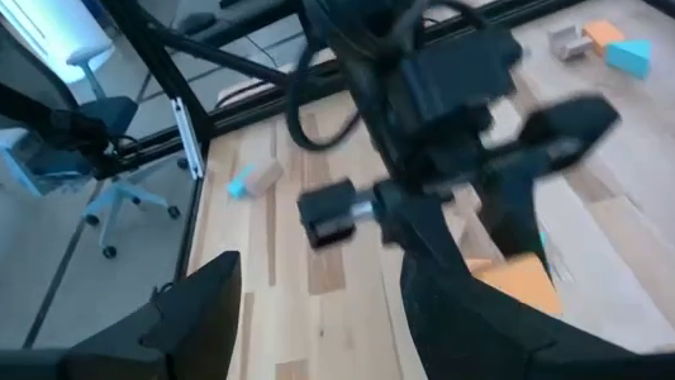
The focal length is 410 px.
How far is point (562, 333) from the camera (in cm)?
6.2
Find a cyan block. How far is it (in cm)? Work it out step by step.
Pixel: (626, 52)
Opposite edges: (628, 41), (628, 72)
Span in the image = 72 - 41 = 31 px
Physical span ≈ 3.9 cm
Distance = focal length · physical span / span in the image = 410 · 3.9 / 31 = 51.6 cm
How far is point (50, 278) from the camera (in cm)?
230.0
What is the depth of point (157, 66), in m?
0.714
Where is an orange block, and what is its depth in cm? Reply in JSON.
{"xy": [600, 31], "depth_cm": 55.9}
